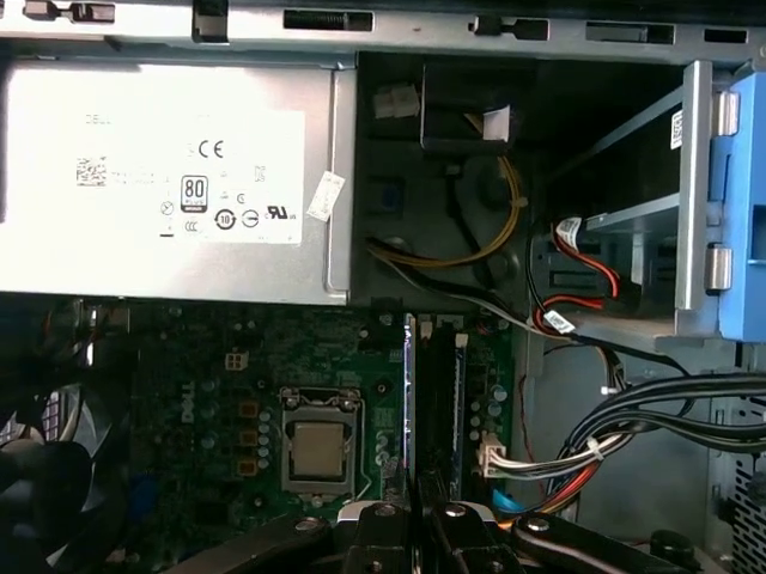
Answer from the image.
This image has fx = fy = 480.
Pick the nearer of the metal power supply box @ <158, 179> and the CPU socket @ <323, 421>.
The metal power supply box is in front.
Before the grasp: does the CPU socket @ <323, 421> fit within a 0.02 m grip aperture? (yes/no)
no
